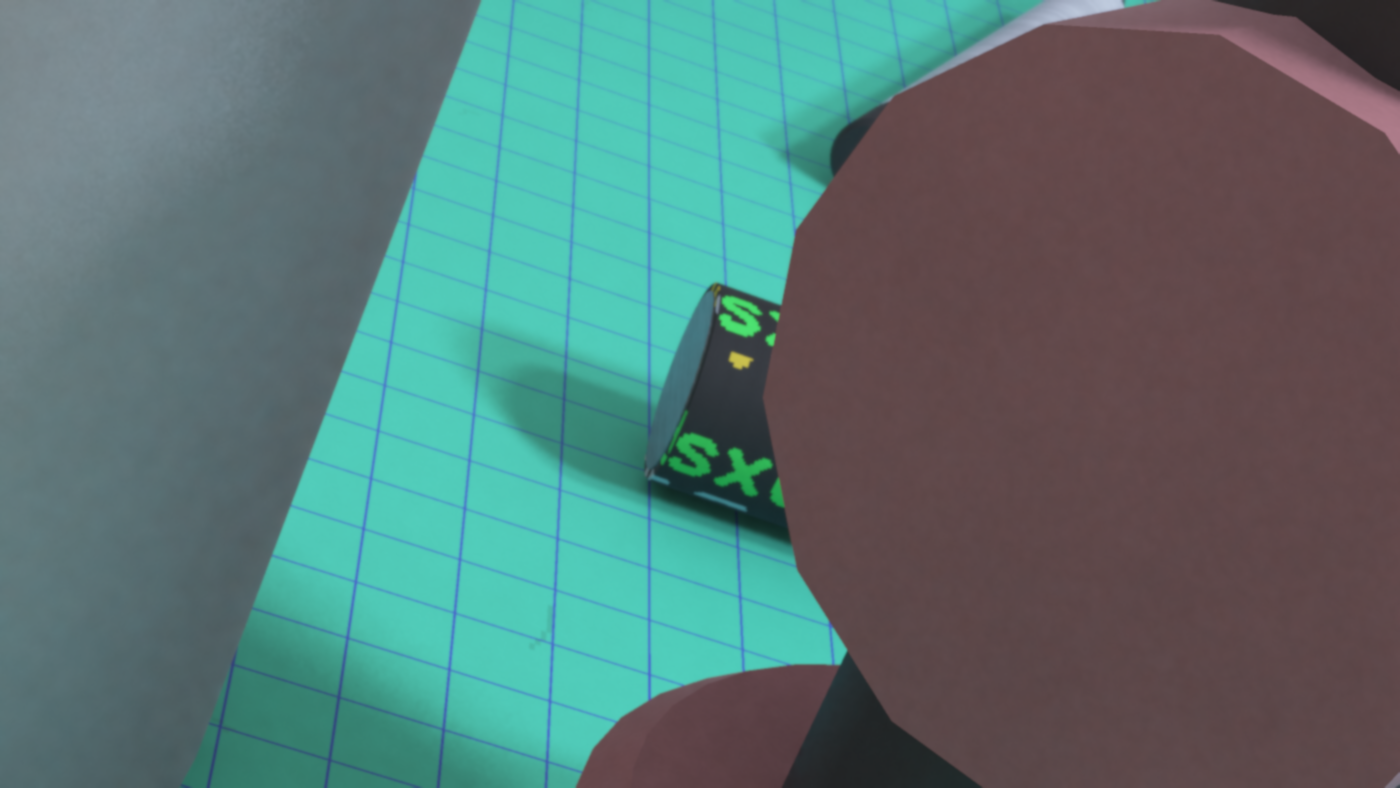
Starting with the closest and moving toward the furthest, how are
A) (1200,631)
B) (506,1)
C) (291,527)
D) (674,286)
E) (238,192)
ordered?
(1200,631)
(238,192)
(291,527)
(674,286)
(506,1)

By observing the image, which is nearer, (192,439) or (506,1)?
(192,439)

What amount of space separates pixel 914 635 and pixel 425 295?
0.190m

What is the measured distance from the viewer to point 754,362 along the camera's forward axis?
405 millimetres

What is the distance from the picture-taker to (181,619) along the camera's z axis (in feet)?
1.002

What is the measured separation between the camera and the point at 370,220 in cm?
29.4

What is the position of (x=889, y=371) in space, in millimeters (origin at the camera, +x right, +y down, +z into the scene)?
(14, -2, 256)

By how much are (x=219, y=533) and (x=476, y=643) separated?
0.243 ft

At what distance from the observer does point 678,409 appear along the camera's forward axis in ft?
1.339

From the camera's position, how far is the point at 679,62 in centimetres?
54.3

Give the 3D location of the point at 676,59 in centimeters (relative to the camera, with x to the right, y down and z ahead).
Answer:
(-0.4, -5.4, 54.4)

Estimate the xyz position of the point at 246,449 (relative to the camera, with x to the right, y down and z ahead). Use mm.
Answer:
(-40, 5, 297)

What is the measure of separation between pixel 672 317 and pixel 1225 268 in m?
0.227

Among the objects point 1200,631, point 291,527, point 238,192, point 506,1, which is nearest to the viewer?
point 1200,631

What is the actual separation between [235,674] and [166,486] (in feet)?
0.201

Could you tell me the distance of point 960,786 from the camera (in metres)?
0.271

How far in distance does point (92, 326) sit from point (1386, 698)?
0.110 meters

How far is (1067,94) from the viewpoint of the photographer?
0.243 m

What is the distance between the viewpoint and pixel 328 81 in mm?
276

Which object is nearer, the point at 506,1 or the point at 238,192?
the point at 238,192

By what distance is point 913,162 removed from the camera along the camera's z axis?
0.824 feet

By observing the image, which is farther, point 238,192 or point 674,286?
point 674,286
